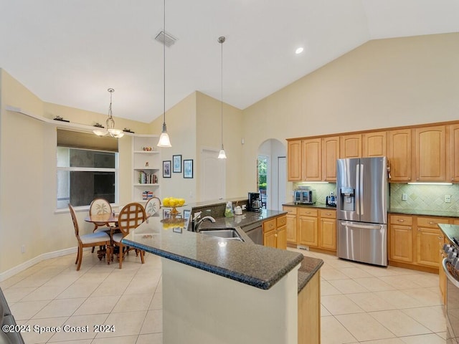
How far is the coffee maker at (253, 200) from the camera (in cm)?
369.1
